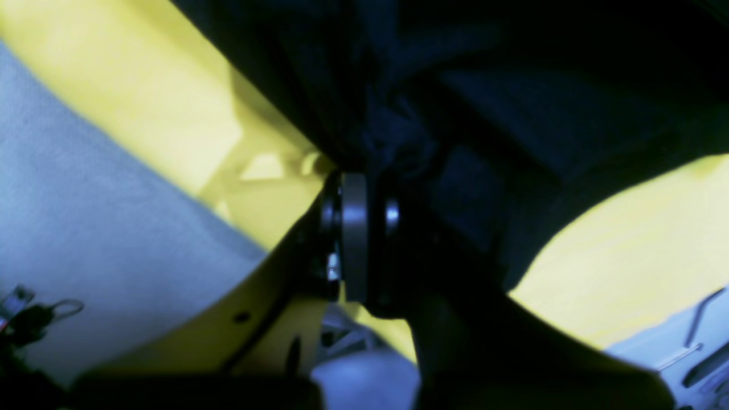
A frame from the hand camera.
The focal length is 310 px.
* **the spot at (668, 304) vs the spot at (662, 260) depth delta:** 4.8 cm
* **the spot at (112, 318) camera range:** 15.9 cm
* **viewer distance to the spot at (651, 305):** 25.3 cm
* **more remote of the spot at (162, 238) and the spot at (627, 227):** the spot at (627, 227)
